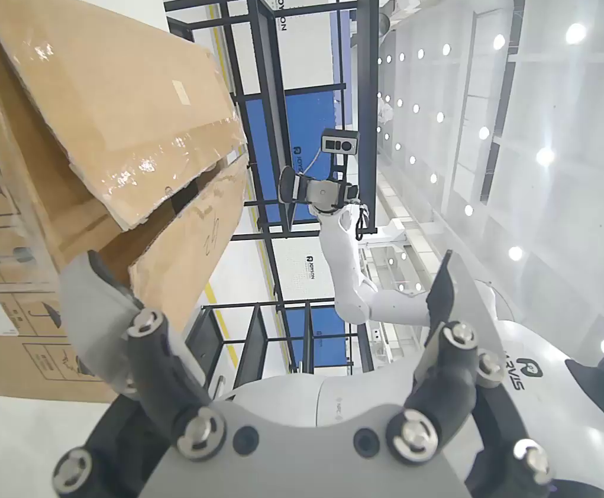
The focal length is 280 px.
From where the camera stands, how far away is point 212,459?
5.5cm

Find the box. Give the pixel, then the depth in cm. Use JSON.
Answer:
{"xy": [62, 119], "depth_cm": 12.0}

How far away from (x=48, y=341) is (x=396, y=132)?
6.861m

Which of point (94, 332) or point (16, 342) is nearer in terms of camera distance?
point (94, 332)

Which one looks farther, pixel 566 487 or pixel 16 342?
pixel 566 487

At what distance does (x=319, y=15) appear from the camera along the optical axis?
2410 mm

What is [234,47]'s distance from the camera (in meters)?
2.642

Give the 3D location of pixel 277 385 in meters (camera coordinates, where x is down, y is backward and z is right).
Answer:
(0.272, -0.570, -0.048)

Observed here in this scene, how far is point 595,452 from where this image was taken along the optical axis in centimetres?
31.7

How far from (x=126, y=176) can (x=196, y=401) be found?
0.424 ft

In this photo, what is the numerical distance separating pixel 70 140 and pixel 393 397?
52.4 centimetres

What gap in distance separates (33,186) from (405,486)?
17.2cm

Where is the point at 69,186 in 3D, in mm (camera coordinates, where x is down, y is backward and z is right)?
(-32, -142, -120)

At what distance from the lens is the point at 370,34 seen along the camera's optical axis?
2.553ft

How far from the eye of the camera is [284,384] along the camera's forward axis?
1.863ft

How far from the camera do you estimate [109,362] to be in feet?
0.269

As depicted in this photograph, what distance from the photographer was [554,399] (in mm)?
352

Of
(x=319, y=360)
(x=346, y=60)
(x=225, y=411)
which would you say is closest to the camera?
(x=225, y=411)
